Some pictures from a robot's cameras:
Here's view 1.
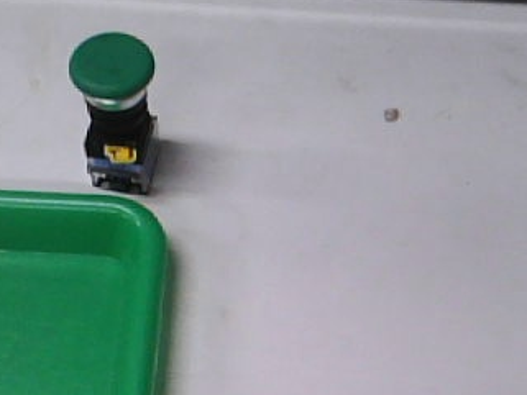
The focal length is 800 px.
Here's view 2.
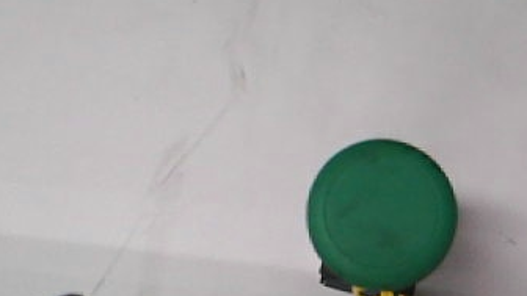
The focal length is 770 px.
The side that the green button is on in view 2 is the right.
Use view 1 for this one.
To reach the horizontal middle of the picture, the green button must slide right.
